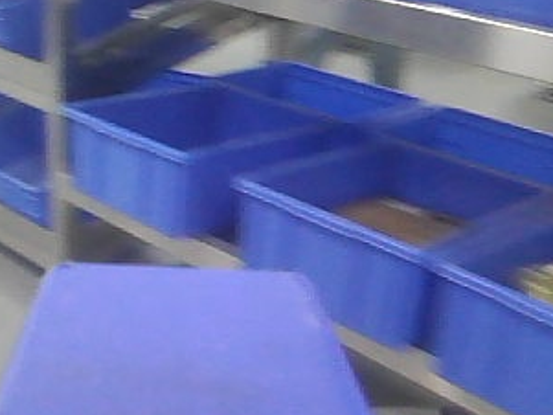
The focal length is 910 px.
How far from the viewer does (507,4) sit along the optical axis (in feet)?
4.139

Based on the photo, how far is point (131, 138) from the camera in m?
1.609

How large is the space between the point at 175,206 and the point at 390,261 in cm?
44.4

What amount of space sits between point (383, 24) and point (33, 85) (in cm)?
87.6

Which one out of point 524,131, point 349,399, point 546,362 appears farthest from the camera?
point 524,131

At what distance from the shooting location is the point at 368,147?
1711 millimetres

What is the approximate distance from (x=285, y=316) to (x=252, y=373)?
0.65 inches

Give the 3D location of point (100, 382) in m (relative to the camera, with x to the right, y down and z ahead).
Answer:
(-0.019, 0.019, 0.096)

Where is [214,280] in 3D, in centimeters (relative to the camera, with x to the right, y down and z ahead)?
(-0.9, 1.0, 12.5)

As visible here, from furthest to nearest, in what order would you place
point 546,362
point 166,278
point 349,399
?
point 546,362, point 166,278, point 349,399

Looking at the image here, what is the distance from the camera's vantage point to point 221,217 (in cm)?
164.4

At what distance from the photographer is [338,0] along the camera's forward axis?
4.371 ft

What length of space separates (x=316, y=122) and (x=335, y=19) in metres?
0.540

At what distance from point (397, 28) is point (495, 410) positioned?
0.533 metres

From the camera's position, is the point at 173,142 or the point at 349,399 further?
the point at 173,142

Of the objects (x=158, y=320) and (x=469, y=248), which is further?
(x=469, y=248)

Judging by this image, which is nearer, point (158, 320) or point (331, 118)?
point (158, 320)

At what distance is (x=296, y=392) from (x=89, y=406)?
0.87 inches

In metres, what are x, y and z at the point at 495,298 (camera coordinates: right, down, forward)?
(0.275, 0.116, 1.199)

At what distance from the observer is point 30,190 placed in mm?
2001

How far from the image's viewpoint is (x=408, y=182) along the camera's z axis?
1.764m

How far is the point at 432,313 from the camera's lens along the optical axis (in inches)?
52.54

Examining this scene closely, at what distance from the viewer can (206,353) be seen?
0.104m
